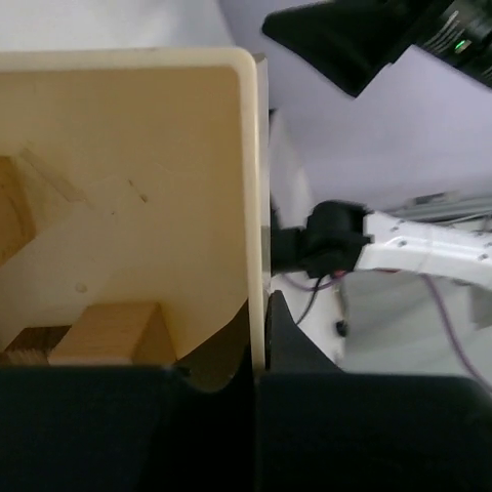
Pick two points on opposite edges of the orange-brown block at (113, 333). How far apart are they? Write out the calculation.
Actual size ≈ 3.7 cm
Endpoints: (65, 334), (169, 333)
Size in pixels = √((169 - 65)² + (334 - 333)²) = 104 px
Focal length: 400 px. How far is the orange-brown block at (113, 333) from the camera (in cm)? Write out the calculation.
Depth = focal length × actual size / size in pixels = 400 × 3.7 / 104 = 14.2 cm
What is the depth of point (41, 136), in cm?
12.6
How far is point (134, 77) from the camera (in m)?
0.12
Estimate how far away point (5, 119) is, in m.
0.12
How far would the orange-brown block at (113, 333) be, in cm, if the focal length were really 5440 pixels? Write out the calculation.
Depth = focal length × actual size / size in pixels = 5440 × 3.7 / 104 = 193.5 cm
